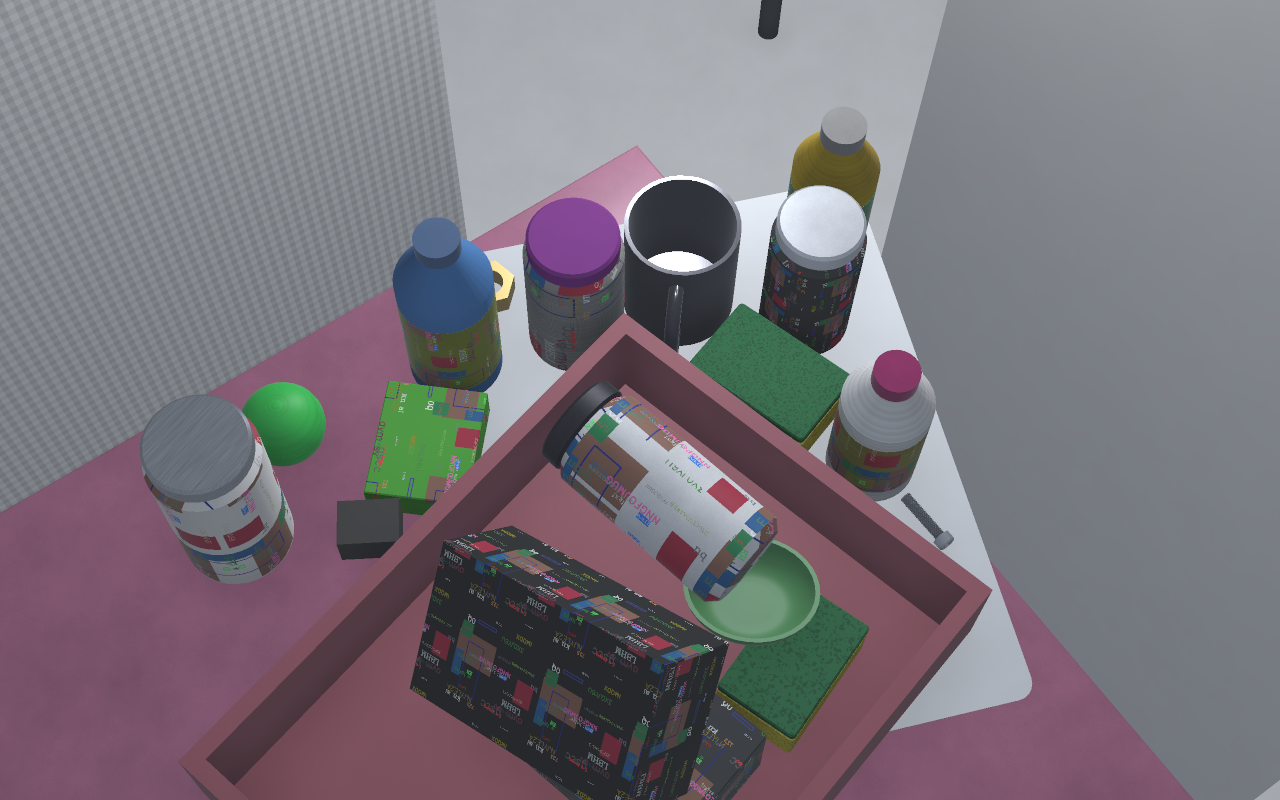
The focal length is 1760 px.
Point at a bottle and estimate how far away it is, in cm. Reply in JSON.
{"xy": [881, 424], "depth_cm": 110.6}
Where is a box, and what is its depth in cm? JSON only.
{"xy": [425, 443], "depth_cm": 117.8}
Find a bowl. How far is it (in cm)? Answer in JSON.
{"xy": [763, 600], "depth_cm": 111.4}
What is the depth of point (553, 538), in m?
1.175
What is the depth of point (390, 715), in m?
1.119
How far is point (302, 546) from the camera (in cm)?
117.4
